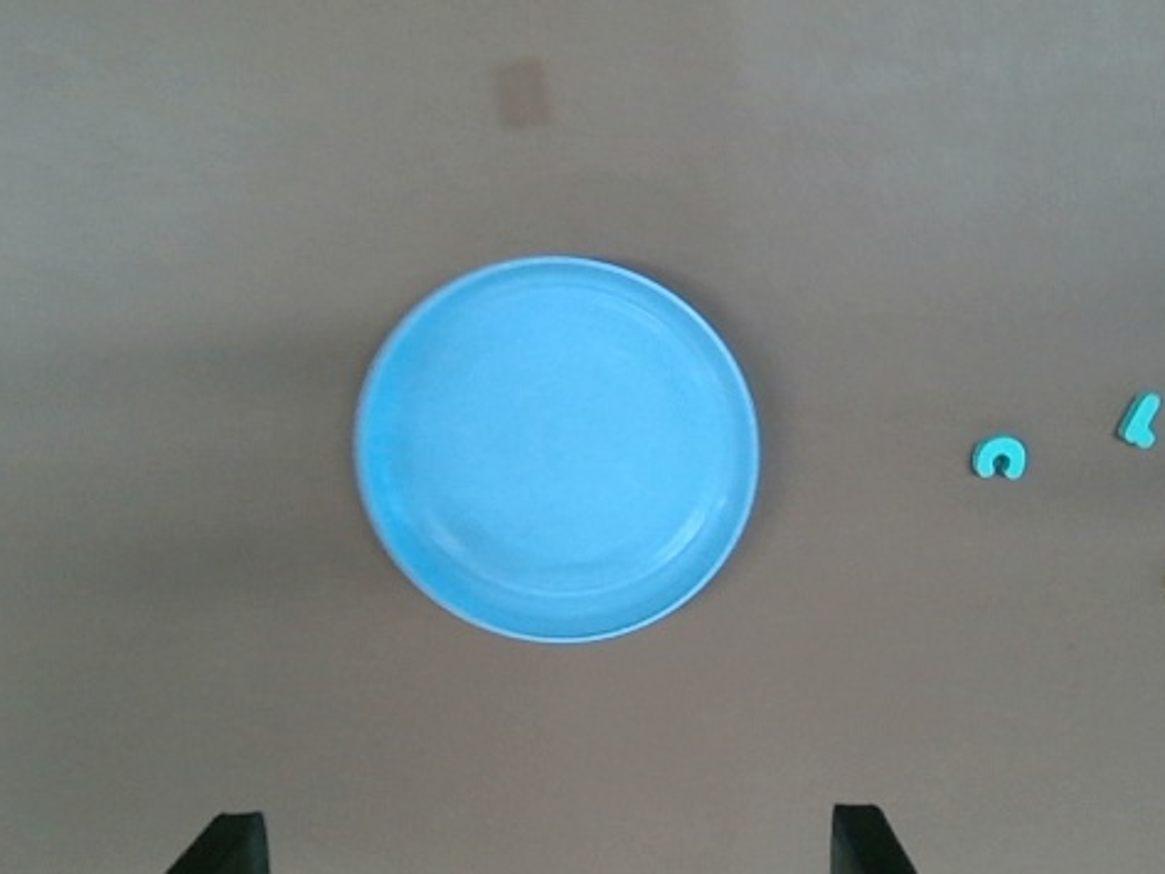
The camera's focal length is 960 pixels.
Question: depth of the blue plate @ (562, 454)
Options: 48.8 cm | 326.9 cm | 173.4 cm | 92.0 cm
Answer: 48.8 cm

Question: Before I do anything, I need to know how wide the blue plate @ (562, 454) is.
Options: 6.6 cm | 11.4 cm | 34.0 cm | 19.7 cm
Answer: 19.7 cm

